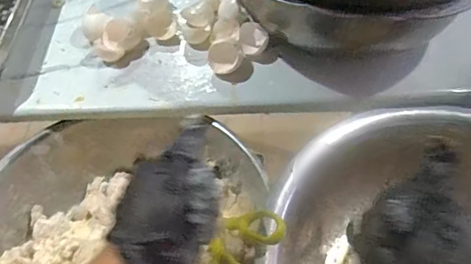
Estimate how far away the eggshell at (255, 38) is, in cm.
52.9
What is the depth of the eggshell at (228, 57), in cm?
50.5
